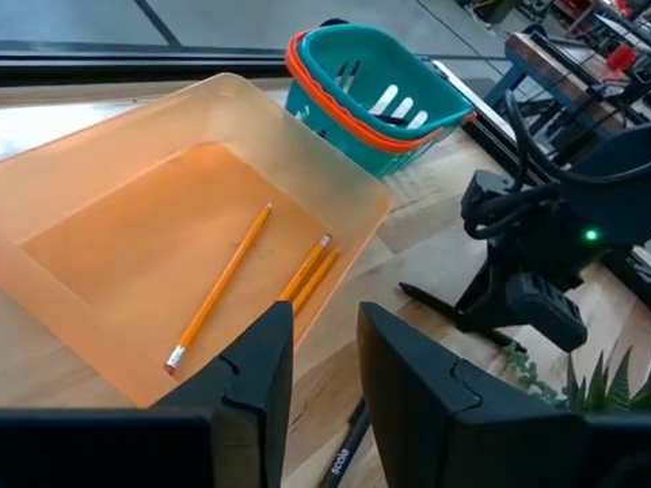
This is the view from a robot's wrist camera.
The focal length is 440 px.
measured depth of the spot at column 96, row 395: 23.3 centimeters
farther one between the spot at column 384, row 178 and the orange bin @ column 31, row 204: the spot at column 384, row 178
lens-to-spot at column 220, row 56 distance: 49.0 centimeters
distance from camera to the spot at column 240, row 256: 34.1 centimeters
